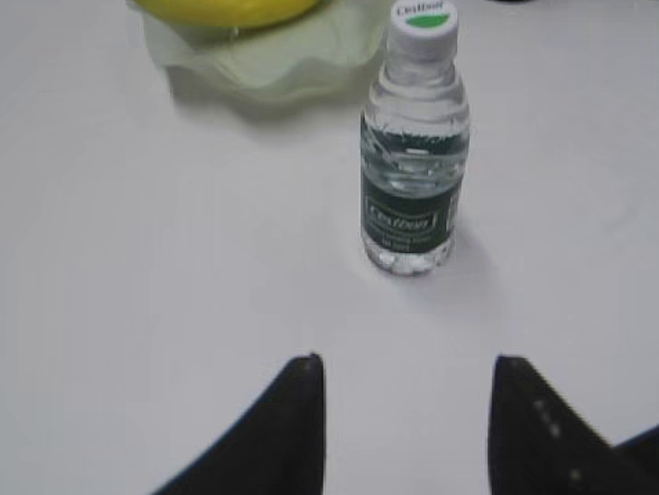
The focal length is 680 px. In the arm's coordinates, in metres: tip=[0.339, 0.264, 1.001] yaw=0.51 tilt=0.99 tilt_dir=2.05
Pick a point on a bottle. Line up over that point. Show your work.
Bottle: pixel (416, 116)
Spot straight below the gripper: below the picture
Gap right in the picture: about 0.013 m
Gap up in the picture: about 0.191 m
Picture right, in the arm's axes = (cos(yaw), sin(yaw)) = (cos(0.51), sin(0.51)) = (0.873, 0.488)
Picture up, in the arm's axes = (-sin(yaw), cos(yaw)) = (-0.488, 0.873)
Move = gap right * picture right + gap up * picture up = 0.013 * (0.873, 0.488) + 0.191 * (-0.488, 0.873) = (-0.082, 0.173) m
Goal = tip + move = (0.339, 0.264) + (-0.082, 0.173) = (0.257, 0.437) m
Distance to move = sqrt((-0.082)^2 + 0.173^2) = 0.191 m
Lined up already (within 0.02 m)? 0.191 >= 0.02, so no
